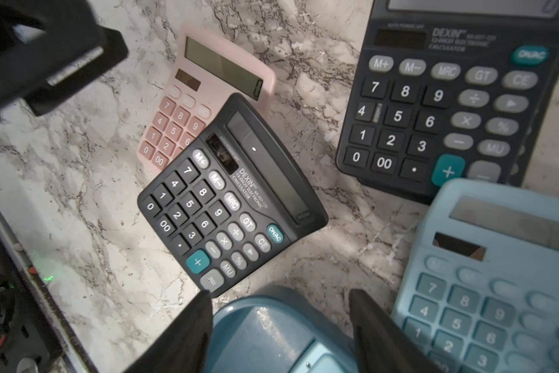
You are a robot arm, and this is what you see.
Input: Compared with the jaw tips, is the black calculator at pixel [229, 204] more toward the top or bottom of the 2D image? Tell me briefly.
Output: The black calculator at pixel [229, 204] is closer to the top edge than the jaw tips.
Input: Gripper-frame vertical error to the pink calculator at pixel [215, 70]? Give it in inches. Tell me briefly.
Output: It's 3.6 inches up.
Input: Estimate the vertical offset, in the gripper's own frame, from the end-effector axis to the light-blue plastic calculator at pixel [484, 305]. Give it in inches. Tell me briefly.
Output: Move 2.0 inches down.
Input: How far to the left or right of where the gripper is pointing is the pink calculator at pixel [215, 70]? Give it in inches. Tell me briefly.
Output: Maybe 2.4 inches to the left.
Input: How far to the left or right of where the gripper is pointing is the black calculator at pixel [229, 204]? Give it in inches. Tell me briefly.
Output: Maybe 1.6 inches to the left.
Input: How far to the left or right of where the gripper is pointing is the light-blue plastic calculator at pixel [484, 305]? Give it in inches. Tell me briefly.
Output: Maybe 5.8 inches to the right.
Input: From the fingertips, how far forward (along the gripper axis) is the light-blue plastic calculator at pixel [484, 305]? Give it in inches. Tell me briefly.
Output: 1.4 inches.
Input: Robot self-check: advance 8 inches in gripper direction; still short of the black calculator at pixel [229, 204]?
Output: No
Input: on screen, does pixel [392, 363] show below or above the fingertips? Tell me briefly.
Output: In the picture, pixel [392, 363] is below the fingertips.
